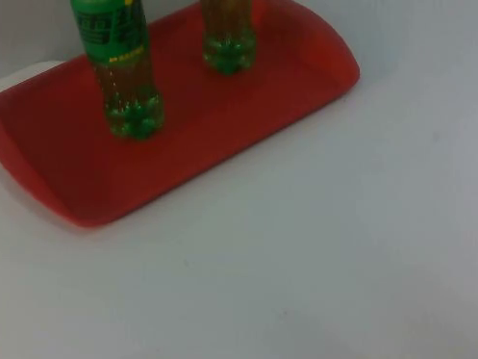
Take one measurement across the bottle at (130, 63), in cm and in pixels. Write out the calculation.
True size ~ 5.3 cm
Endpoints: (95, 72), (150, 59)
Size in the image = sqrt((150 - 95)**2 + (72 - 59)**2) = 57 px
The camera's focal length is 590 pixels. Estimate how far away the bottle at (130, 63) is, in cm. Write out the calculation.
Depth = focal length * true size / size in the image = 590 * 5.3 / 57 = 54.9 cm
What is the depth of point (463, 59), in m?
0.64
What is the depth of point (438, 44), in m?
0.66
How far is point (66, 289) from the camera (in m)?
0.51
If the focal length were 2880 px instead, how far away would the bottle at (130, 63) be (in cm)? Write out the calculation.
Depth = focal length * true size / size in the image = 2880 * 5.3 / 57 = 267.8 cm
